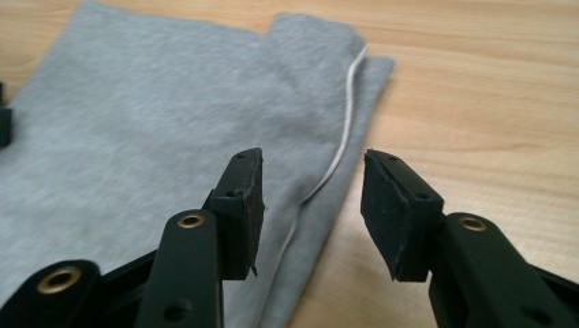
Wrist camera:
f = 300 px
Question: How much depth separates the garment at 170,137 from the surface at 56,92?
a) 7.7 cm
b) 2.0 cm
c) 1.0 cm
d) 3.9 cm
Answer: d

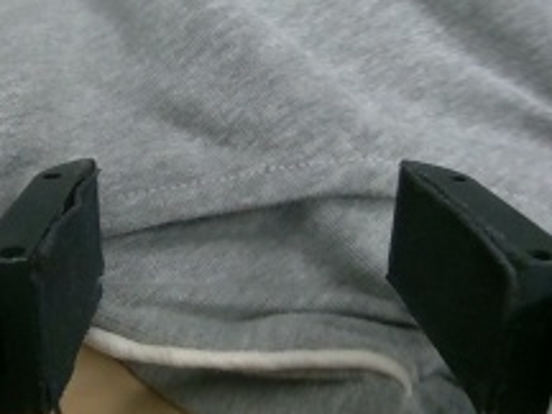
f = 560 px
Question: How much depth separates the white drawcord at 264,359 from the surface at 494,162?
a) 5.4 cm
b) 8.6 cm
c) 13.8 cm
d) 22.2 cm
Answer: a

